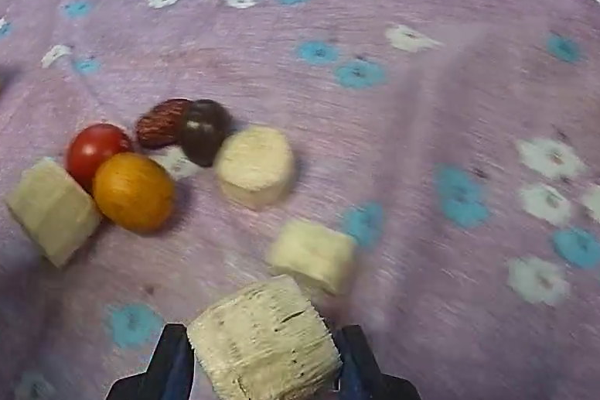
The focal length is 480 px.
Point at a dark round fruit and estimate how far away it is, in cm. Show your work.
Position in the image: (207, 122)
Edge pixels: (188, 157), (216, 102)
Span in the image = sqrt((216 - 188)^2 + (157 - 102)^2) = 62 px
Physical span: about 2.5 cm
Depth = focal length * physical span / span in the image = 480 * 2.5 / 62 = 19.4 cm
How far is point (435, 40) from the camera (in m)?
0.222
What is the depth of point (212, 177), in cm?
19.4
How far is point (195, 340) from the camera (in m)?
0.107
